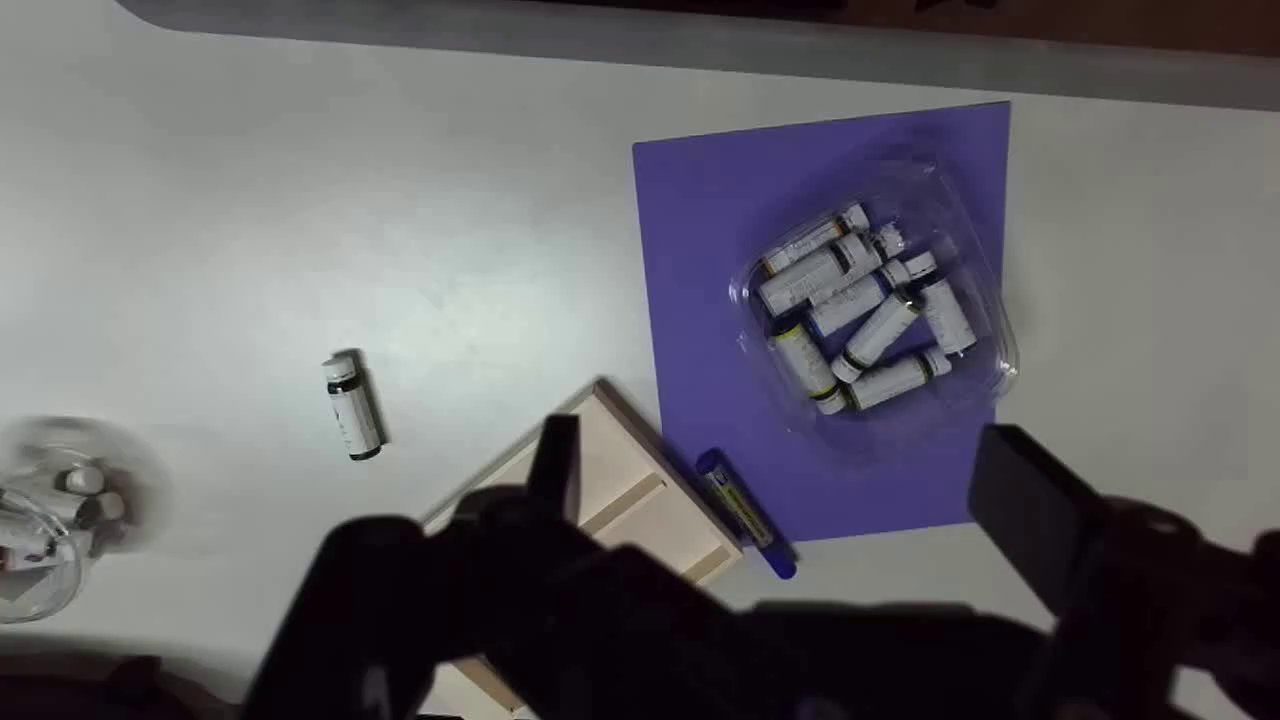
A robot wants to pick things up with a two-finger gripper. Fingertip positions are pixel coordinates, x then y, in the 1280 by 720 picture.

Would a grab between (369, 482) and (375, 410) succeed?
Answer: No

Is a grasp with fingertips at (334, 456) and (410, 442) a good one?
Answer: Yes

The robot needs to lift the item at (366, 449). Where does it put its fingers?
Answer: [[322, 397], [385, 398]]

